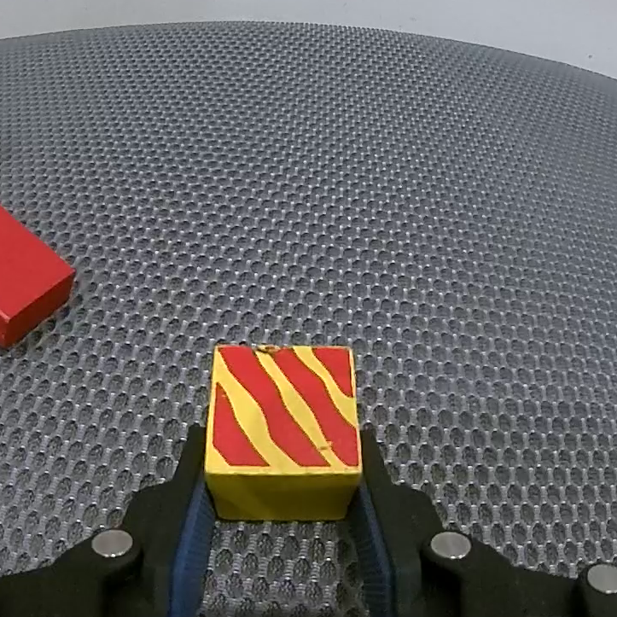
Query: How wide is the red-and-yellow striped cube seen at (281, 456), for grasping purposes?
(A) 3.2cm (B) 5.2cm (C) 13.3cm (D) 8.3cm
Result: A
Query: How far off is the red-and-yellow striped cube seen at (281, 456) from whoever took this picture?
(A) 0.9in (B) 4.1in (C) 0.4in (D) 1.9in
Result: B
